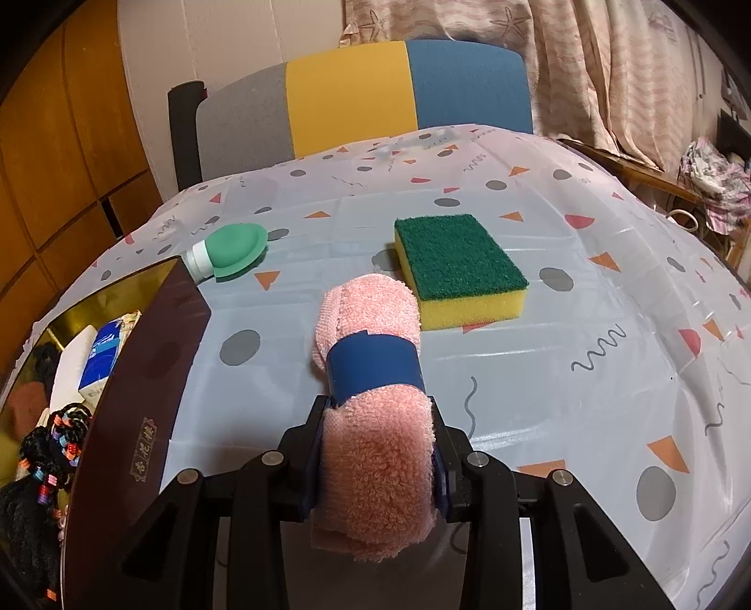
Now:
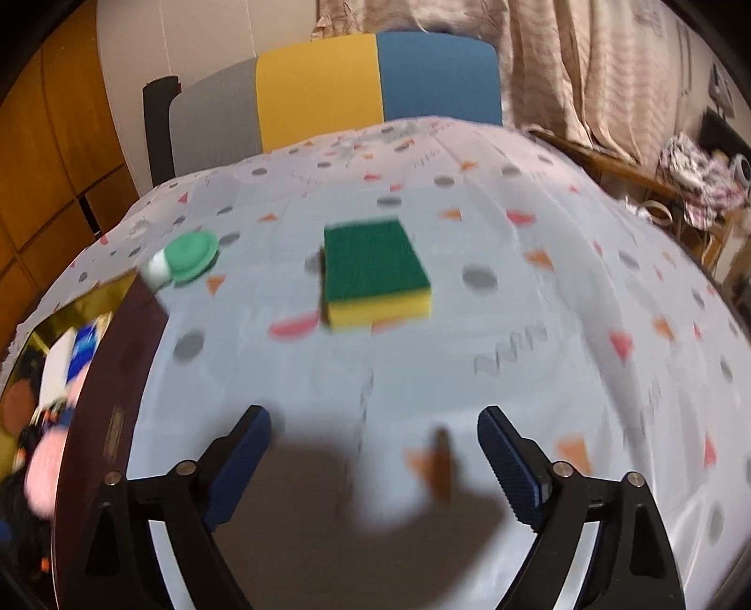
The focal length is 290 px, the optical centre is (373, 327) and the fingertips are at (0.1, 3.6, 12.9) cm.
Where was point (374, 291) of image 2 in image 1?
[470, 288]
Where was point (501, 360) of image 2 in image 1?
[592, 359]
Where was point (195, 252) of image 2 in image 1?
[241, 244]
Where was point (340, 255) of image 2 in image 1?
[422, 250]
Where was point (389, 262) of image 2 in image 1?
[478, 258]
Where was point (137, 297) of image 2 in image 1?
[173, 290]
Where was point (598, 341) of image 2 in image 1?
[671, 339]
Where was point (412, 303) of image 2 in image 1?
[507, 303]
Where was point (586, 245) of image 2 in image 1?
[646, 248]
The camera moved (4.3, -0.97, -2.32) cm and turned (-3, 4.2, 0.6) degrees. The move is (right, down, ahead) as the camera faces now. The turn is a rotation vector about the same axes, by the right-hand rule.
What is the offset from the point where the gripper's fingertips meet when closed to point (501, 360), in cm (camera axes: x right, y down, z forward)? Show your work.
Match in image 1: (592, 359)
Lens distortion: too large to triangulate
Depth ≈ 17.2 cm
Right of the camera ≈ 8.2 cm
Down from the camera ≈ 2.1 cm
From the fingertips = (right, down, depth) - fingertips = (8.2, 2.1, 17.2) - (0.1, 3.6, 12.9) = (8.1, -1.5, 4.3) cm
If I closed now, would that point be between the fingertips? no
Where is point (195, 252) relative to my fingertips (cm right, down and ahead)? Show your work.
Match in image 1: (241, 244)
Lens distortion: too large to triangulate
Depth ≈ 24.4 cm
Right of the camera ≈ -18.0 cm
Down from the camera ≈ -7.5 cm
From the fingertips = (right, down, depth) - fingertips = (-18.0, -7.5, 24.4) - (0.1, 3.6, 12.9) = (-18.1, -11.1, 11.5) cm
If I closed now, would that point be between the fingertips? no
